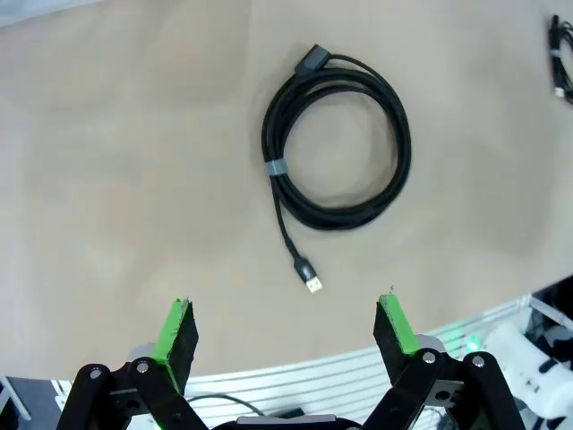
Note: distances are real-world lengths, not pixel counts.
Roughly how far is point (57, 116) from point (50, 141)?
2.2 centimetres

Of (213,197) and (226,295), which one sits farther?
(226,295)

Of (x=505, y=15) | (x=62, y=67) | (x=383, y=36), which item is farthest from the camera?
(x=505, y=15)

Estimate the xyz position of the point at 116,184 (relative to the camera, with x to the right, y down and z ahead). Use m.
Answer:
(-0.144, -0.031, 0.251)

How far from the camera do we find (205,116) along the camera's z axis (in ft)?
0.84

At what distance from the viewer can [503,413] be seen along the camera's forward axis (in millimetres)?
66

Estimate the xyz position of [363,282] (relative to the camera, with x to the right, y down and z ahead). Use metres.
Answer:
(0.082, 0.064, 0.326)

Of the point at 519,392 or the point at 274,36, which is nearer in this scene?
the point at 274,36

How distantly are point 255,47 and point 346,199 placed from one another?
0.16m

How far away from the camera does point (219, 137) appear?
26.2cm

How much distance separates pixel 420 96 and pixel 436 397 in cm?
28.8

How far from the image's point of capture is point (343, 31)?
263 millimetres

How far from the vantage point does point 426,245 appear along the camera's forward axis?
0.34m

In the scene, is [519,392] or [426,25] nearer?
[426,25]

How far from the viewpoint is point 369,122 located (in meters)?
0.29

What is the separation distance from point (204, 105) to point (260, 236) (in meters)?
0.12

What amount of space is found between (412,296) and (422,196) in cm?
11.5

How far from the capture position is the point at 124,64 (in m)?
0.23

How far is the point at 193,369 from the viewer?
30.7 centimetres

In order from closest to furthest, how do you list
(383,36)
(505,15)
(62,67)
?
(62,67) < (383,36) < (505,15)

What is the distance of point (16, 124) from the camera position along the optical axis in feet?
0.70

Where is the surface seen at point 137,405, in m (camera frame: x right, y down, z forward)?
(-0.052, 0.064, 0.092)

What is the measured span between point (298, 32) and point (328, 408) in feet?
2.02
